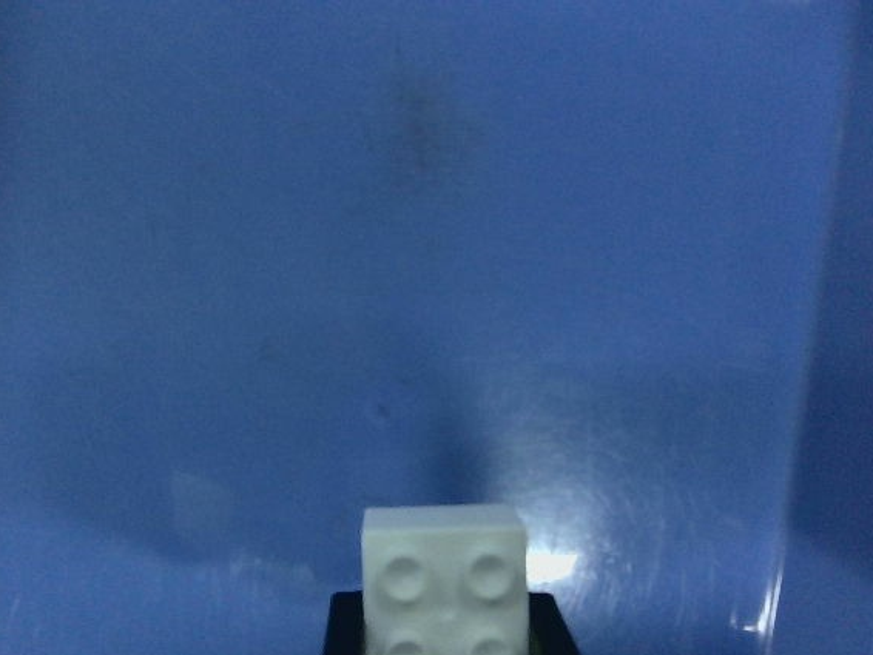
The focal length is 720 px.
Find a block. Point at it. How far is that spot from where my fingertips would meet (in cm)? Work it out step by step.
Where the fingertips would meet: at (449, 629), depth ≈ 16.0 cm
Block: at (443, 566), depth ≈ 13.3 cm
Forward = object depth − fingertip depth = 13.3 − 16.0 = -2.7 cm
Right of the fingertips ≈ -0.3 cm
Down from the fingertips ≈ -2.1 cm
Straight-line distance = √(forward² + right² + down²) = √((-2.7)² + (-0.3)² + (-2.1)²) = 3.4 cm
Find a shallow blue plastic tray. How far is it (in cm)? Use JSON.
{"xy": [258, 270], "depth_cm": 16.6}
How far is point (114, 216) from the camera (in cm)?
16.1
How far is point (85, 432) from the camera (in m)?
0.165
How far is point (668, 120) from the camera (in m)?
0.175
